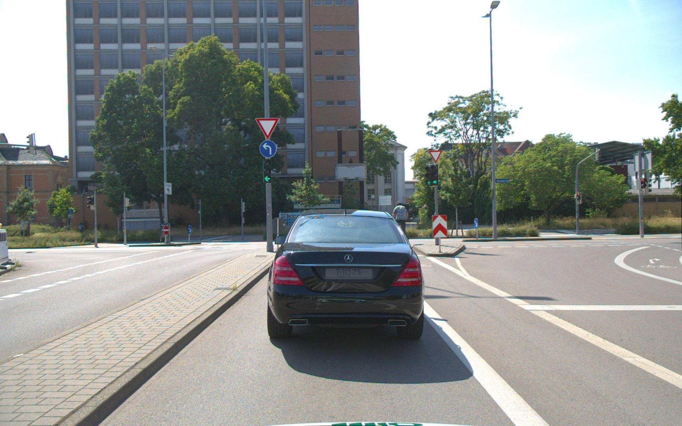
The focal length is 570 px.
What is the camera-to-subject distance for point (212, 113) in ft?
191

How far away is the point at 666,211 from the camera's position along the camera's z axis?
63185mm

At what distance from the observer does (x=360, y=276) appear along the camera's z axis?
5942 mm

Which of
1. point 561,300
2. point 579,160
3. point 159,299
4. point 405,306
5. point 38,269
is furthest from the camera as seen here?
point 579,160

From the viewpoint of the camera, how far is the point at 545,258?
60.8 ft

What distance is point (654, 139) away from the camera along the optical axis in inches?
2171

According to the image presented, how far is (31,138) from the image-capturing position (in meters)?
33.0

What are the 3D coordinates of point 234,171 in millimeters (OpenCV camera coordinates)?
(-11515, -3722, 59183)

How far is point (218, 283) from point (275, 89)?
176 ft

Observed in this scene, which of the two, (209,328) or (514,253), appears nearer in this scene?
(209,328)

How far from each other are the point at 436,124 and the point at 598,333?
70.3 meters

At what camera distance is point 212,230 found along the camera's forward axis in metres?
59.8

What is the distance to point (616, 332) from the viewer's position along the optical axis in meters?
7.38

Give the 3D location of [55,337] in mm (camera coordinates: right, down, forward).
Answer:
(-3581, 1500, 7065)

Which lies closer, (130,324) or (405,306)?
(405,306)

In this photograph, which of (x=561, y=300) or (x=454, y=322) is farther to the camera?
(x=561, y=300)

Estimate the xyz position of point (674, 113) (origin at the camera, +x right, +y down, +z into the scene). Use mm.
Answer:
(30015, -8427, 52582)

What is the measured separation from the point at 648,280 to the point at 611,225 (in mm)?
41033

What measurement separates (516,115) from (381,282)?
252 feet

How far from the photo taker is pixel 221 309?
8359mm

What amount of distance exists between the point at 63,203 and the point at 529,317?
6864 centimetres

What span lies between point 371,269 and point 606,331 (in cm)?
354

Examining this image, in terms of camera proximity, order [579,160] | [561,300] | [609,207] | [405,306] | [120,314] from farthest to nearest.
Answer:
[609,207], [579,160], [561,300], [120,314], [405,306]
